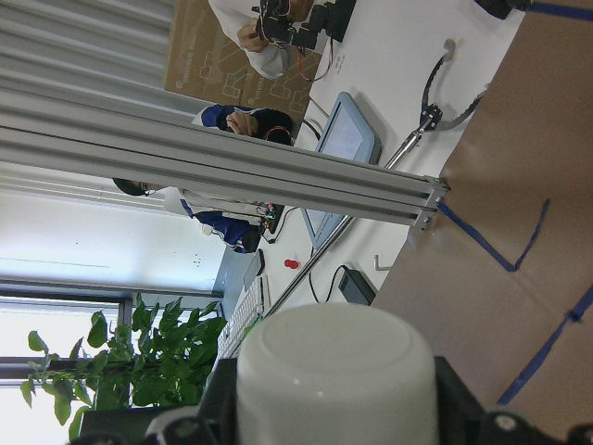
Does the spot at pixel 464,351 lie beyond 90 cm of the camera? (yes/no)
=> No.
